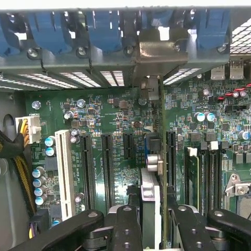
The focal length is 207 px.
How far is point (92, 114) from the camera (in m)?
0.199
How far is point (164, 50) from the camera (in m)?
0.090
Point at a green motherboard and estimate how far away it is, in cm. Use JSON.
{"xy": [237, 120], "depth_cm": 20.8}
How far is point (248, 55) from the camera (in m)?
0.169
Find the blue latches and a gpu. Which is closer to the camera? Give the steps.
Blue latches: at (102, 29), depth ~ 7.5 cm
Gpu: at (150, 194), depth ~ 12.2 cm
Compare the depths: 7.5 < 12.2
Answer: blue latches
